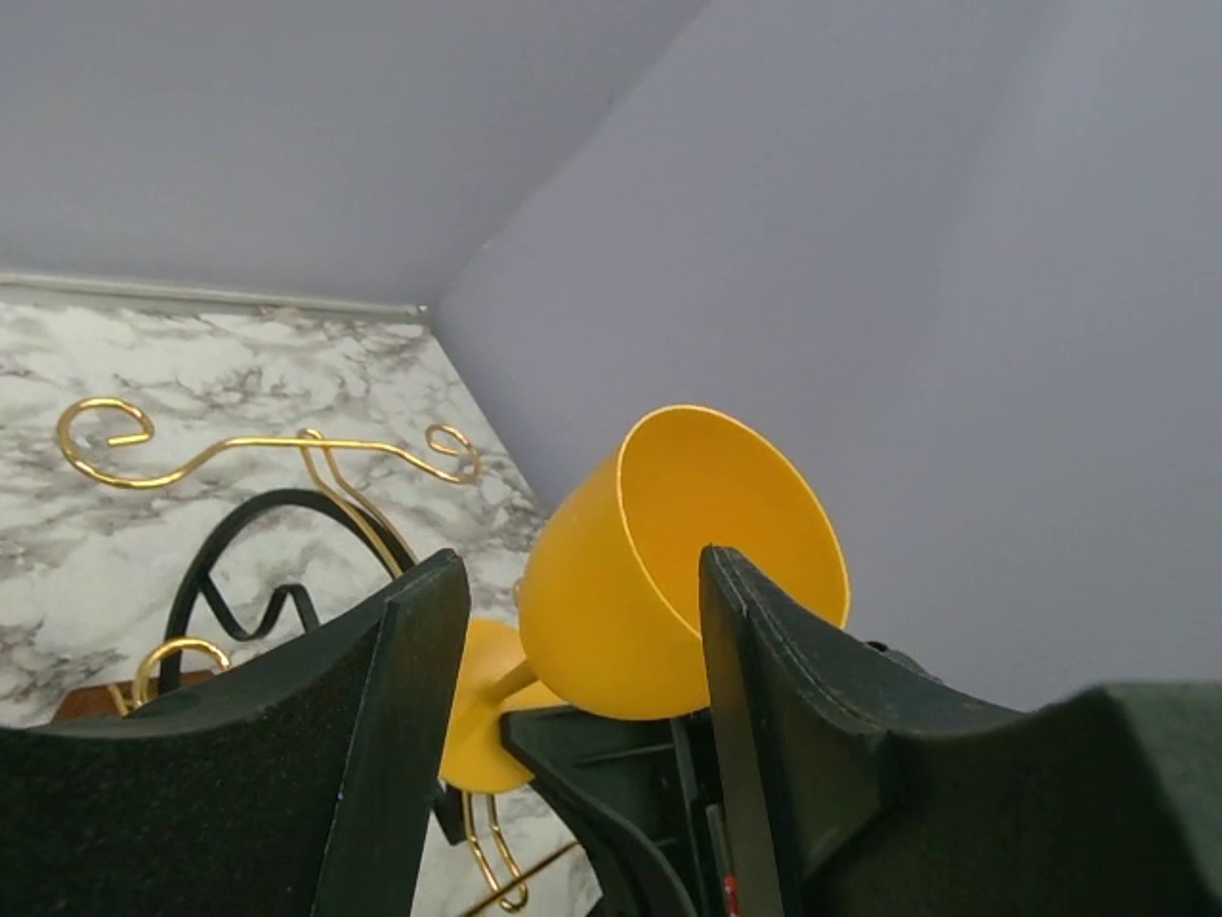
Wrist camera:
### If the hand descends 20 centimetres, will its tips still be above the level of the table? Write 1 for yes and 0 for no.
1.

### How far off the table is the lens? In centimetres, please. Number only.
55.5

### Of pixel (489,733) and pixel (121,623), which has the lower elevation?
pixel (121,623)

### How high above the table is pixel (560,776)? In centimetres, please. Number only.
32.8

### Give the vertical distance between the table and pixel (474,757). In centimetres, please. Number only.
31.4

